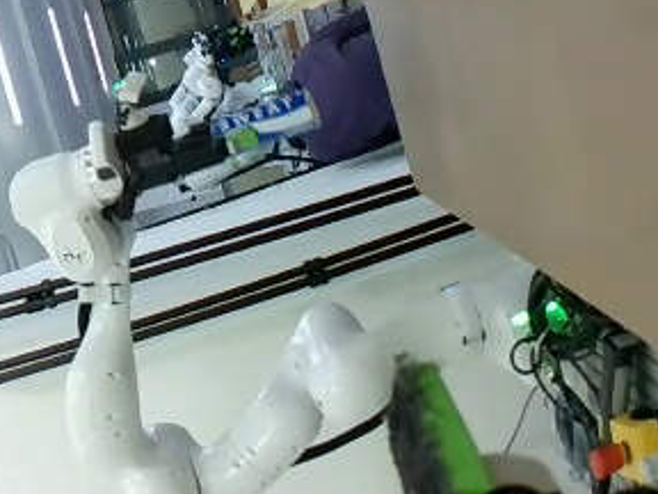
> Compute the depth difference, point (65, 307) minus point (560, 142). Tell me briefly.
About 1.159 m.
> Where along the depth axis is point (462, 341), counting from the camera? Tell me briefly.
It's 1.194 m away.
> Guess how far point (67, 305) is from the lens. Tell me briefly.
The camera is 1.882 m from point (67, 305).
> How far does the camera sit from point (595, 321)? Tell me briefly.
The camera is 1.069 m from point (595, 321).
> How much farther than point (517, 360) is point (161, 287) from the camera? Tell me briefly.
My estimate is 0.755 m.
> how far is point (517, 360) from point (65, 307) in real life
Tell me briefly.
I'd say 1.152 m.
